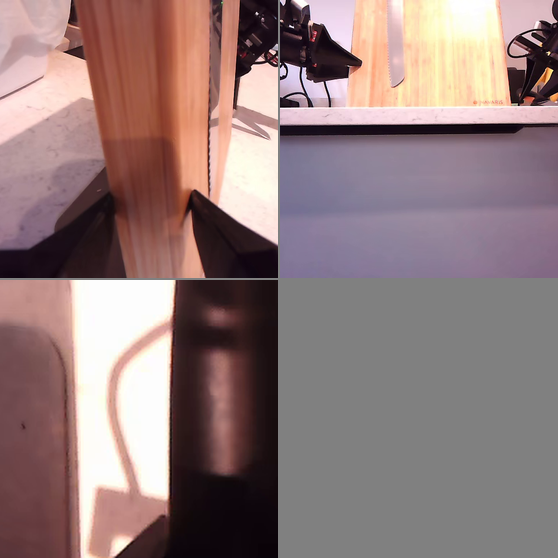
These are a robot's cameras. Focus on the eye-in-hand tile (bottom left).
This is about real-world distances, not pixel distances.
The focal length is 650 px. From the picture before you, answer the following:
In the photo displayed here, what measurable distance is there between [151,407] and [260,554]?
8.1cm

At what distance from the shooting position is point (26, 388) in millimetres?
200

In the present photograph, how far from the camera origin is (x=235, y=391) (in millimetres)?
97

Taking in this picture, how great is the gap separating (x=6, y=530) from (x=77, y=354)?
0.056 m

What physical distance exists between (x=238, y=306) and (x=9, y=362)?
0.399 ft

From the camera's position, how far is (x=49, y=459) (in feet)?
0.633

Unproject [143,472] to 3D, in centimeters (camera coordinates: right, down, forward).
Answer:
(0.1, 1.4, 17.4)

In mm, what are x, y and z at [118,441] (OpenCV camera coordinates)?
(-5, 6, 180)

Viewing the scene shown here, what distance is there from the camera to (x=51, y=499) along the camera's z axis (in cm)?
19.1

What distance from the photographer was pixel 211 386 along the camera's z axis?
9.8 centimetres

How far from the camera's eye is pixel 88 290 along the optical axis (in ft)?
0.626

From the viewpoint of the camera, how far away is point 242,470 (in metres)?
0.097

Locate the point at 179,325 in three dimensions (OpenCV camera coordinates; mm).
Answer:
(6, -15, 101)

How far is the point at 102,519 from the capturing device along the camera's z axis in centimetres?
18.0

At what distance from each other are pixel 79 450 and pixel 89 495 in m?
0.013

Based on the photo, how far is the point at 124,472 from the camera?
17.8 cm
